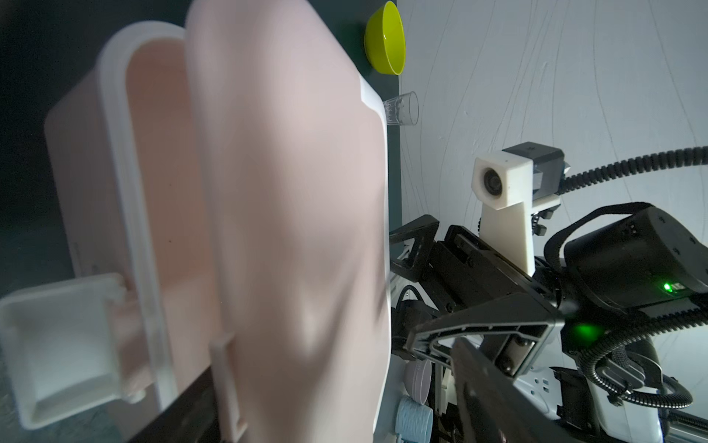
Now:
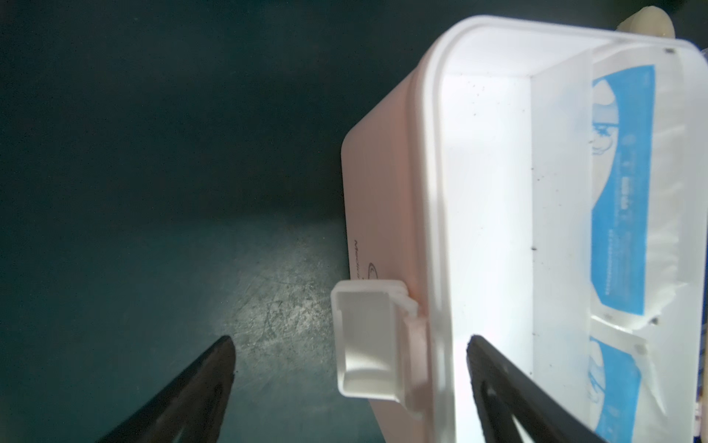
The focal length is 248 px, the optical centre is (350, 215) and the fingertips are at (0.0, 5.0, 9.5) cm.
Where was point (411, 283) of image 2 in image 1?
[127, 273]
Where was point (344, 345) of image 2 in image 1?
[29, 369]
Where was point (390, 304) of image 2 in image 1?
[98, 299]
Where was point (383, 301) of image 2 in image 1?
[89, 298]
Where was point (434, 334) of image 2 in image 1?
[144, 312]
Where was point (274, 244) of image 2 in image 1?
out of view
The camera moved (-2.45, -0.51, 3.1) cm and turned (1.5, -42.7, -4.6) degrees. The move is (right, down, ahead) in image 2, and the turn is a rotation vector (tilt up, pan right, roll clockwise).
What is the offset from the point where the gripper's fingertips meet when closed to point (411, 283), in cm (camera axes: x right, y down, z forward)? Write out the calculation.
In image 1: (127, 273)
Lens distortion: small
With the camera's turn undone = (127, 273) rotated by (-1.5, 42.7, 4.6) degrees = (350, 257)
Disparity in x = 350 - 411 = -61 px
Pixels from centre = 350 - 350 = 0 px
Depth = (focal length * move right - pixels from centre * move ahead) / disparity = (248 * (-2.45) - 0 * 3.1) / (-61) = (-607.6 - 0) / (-61) = -607.6 / (-61) = 10.0 cm
Right of the camera = (x - centre x) * depth / focal length = (411 - 350) * 10.0 / 248 = 2.5 cm
Down from the camera = (y - centre y) * depth / focal length = (283 - 215) * 10.0 / 248 = 2.7 cm
Offset = (right, down, depth) - fingertips = (2.5, 2.7, 10.0) - (0.0, 5.0, 9.5) = (2.5, -2.3, 0.5) cm
Between the fingers? no
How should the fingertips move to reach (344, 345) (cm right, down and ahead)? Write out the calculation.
In image 1: (29, 369)
Lens distortion: small
With the camera's turn undone = (29, 369) rotated by (-1.5, 42.7, 4.6) degrees = (301, 305)
Disparity in x = 301 - 344 = -43 px
Pixels from centre = 301 - 350 = -49 px
Depth = (focal length * move right - pixels from centre * move ahead) / disparity = (248 * (-2.45) - (-49) * 3.1) / (-43) = (-607.6 - (-151.9)) / (-43) = -455.7 / (-43) = 10.6 cm
Right of the camera ~ -0.2 cm
Down from the camera ~ 5.2 cm
Offset = (right, down, depth) - fingertips = (-0.2, 5.2, 10.6) - (0.0, 5.0, 9.5) = (-0.2, 0.2, 1.1) cm
Between the fingers? maybe
